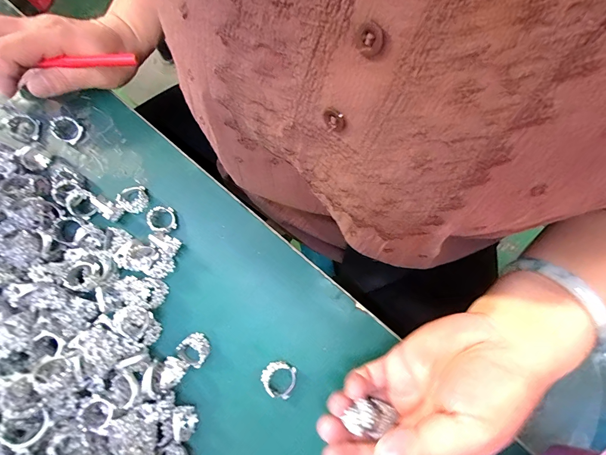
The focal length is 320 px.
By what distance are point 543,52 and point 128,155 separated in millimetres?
299

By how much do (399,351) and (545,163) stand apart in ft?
0.469

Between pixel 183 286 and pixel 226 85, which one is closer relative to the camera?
pixel 226 85

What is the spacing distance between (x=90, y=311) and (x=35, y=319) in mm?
34

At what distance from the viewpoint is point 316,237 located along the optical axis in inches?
13.14

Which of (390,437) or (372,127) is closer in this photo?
(372,127)

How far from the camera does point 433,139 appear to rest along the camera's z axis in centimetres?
13.4

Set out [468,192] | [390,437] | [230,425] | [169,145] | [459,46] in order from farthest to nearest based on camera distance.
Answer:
[169,145] → [230,425] → [390,437] → [468,192] → [459,46]

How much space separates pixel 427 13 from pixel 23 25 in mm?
301

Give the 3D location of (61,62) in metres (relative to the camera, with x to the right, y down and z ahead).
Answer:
(-0.199, -0.136, 0.262)

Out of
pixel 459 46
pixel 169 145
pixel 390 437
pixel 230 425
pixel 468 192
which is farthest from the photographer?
pixel 169 145

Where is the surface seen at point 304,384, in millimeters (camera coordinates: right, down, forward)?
(1, 121, 246)

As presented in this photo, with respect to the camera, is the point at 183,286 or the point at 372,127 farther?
the point at 183,286

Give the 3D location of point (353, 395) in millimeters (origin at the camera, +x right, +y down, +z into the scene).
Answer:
(32, 106, 203)

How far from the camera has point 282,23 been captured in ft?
0.468

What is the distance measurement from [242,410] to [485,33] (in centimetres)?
27.1

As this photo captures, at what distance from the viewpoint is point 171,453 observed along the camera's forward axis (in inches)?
8.79

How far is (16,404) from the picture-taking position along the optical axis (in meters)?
0.209

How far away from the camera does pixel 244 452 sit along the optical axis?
240 millimetres

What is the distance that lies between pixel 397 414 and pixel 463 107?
0.187m

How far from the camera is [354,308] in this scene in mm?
259

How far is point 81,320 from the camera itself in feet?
0.786

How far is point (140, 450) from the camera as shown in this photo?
0.221 m
